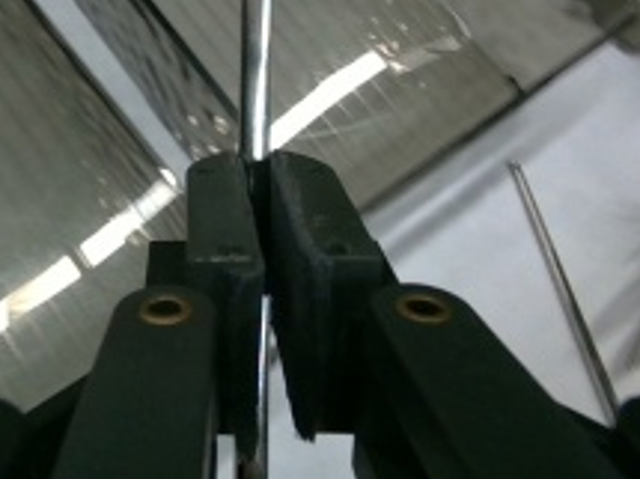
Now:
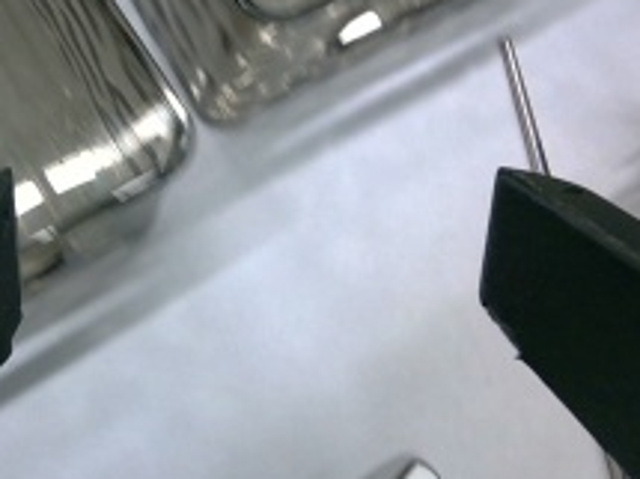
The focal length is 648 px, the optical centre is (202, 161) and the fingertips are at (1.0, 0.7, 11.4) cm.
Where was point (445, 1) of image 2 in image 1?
[464, 141]
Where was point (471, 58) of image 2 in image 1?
[486, 181]
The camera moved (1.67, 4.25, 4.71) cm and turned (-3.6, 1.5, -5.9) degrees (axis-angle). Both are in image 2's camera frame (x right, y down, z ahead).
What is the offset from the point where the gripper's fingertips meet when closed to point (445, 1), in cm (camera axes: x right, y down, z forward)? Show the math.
Match in image 1: (464, 141)
Lens distortion: small
Without the rotation = (464, 141) rotated by (3.6, -1.5, 5.9) degrees = (448, 127)
Disparity in y = 127 - 1 = 126 px
Pixels from centre = 127 - 161 = -34 px
Depth = (focal length * move down - pixels from centre * move ahead) / disparity = (648 * 4.25 - (-34) * 4.71) / 126 = (2754 - (-160.14)) / 126 = 2914.14 / 126 = 23.1 cm
Right of the camera = (x - centre x) * depth / focal length = (445 - 202) * 23.1 / 648 = 8.7 cm
Down from the camera = (y - centre y) * depth / focal length = (1 - 161) * 23.1 / 648 = -5.7 cm
Offset = (right, down, depth) - fingertips = (8.7, -5.7, 23.1) - (1.0, 0.7, 11.4) = (7.7, -6.4, 11.7) cm
Between the fingers? no
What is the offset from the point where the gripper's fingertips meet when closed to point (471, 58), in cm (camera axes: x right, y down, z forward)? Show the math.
Match in image 1: (486, 181)
Lens distortion: small
Without the rotation = (486, 181) rotated by (3.6, -1.5, 5.9) degrees = (464, 168)
Disparity in y = 168 - 58 = 110 px
Pixels from centre = 168 - 161 = 7 px
Depth = (focal length * move down - pixels from centre * move ahead) / disparity = (648 * 4.25 - 7 * 4.71) / 110 = (2754 - 32.97) / 110 = 2721.03 / 110 = 24.7 cm
Right of the camera = (x - centre x) * depth / focal length = (471 - 202) * 24.7 / 648 = 10.3 cm
Down from the camera = (y - centre y) * depth / focal length = (58 - 161) * 24.7 / 648 = -3.9 cm
Offset = (right, down, depth) - fingertips = (10.3, -3.9, 24.7) - (1.0, 0.7, 11.4) = (9.3, -4.6, 13.3) cm
Between the fingers? no
